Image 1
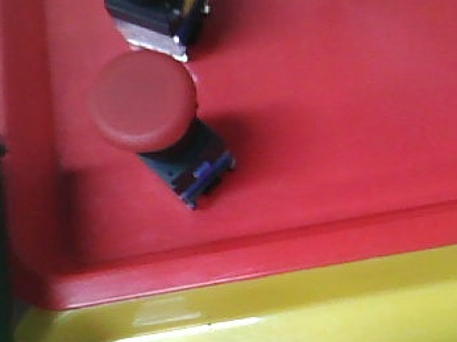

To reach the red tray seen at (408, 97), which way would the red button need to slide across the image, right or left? right
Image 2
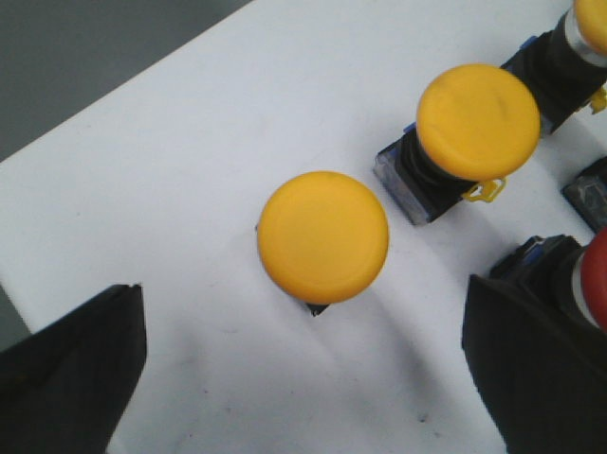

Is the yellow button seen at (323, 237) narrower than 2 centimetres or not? nope
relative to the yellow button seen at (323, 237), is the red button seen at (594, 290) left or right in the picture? right
